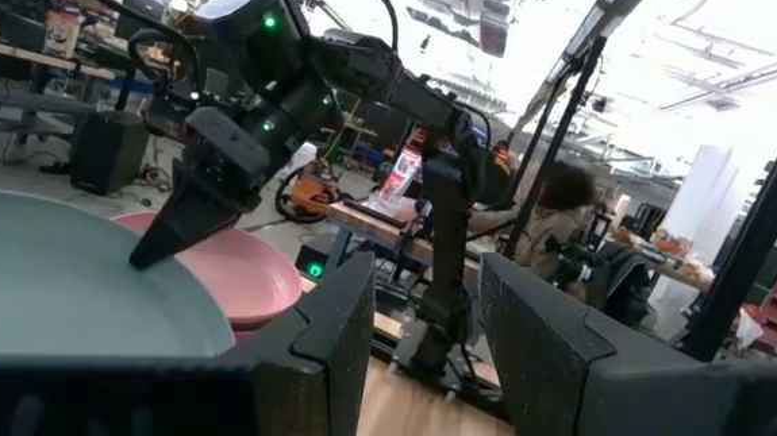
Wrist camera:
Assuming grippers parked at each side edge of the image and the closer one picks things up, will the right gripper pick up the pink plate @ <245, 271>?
no

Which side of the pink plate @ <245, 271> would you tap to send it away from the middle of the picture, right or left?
right

